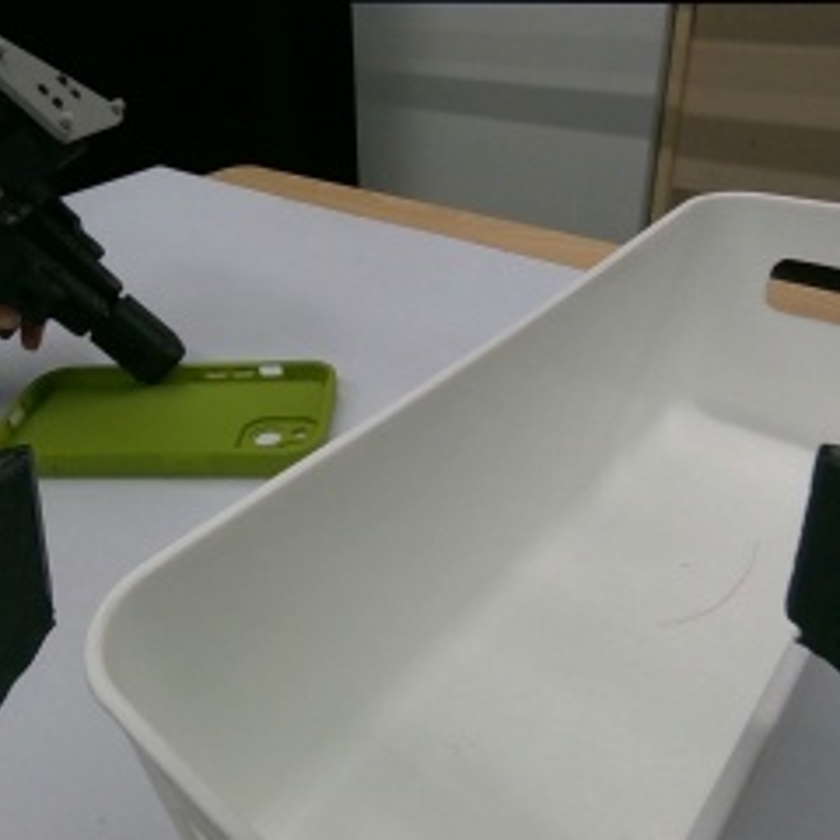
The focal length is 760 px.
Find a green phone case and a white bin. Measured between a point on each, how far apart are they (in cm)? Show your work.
Green phone case: at (232, 418), depth ≈ 35.1 cm
White bin: at (456, 645), depth ≈ 23.2 cm
Gap in the image plane ≈ 11.1 cm
Depth gap = 35.1 - 23.2 = 11.9 cm
Straight-line distance = sqrt(gap in the image plane^2 + depth gap^2) = sqrt(11.1^2 + 11.9^2) = 16.3 cm
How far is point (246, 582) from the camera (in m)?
0.160
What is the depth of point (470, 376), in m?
0.197
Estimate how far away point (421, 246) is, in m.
0.512
